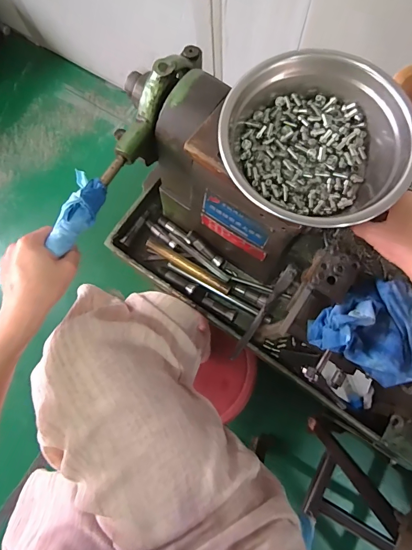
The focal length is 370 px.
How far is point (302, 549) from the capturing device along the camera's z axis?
443mm

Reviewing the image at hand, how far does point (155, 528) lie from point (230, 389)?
54.1 cm

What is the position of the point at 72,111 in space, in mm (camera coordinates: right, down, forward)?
(-567, -698, 1496)

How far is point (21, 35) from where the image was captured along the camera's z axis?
5.230 ft

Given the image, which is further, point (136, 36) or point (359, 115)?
point (136, 36)

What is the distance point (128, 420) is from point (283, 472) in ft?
3.462

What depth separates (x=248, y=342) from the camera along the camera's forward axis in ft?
1.938

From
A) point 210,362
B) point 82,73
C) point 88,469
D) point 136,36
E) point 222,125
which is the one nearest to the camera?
point 222,125

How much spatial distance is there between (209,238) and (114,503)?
0.375 m

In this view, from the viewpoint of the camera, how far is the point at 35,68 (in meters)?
1.584

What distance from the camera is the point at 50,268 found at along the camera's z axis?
0.382 metres

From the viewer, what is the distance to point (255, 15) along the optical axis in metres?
0.764

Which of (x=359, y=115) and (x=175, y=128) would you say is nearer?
(x=359, y=115)

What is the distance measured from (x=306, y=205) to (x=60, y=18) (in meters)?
1.621

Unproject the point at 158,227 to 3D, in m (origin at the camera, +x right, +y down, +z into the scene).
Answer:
(-0.085, -0.088, 0.647)

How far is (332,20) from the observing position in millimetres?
657

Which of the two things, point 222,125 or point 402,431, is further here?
point 402,431

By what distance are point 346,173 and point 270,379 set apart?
43.39 inches

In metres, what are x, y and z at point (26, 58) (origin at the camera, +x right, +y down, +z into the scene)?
(-0.819, -0.990, 1.582)

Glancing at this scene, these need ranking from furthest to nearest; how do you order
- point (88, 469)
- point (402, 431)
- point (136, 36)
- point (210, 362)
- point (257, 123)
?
1. point (136, 36)
2. point (210, 362)
3. point (402, 431)
4. point (88, 469)
5. point (257, 123)

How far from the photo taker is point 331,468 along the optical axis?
40.77 inches

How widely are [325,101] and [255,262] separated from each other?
1.000 ft

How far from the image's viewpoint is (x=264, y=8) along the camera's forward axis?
0.735 meters
